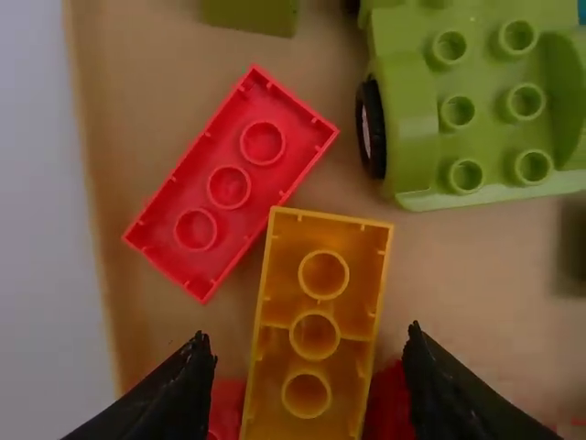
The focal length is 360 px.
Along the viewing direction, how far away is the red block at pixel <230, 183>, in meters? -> Approx. 0.106 m.
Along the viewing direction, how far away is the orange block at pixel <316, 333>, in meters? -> Approx. 0.098 m.
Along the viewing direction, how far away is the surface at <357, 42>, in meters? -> Approx. 0.111 m.
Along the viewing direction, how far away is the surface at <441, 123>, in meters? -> Approx. 0.087 m.
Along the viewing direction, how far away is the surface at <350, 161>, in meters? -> Approx. 0.113 m.
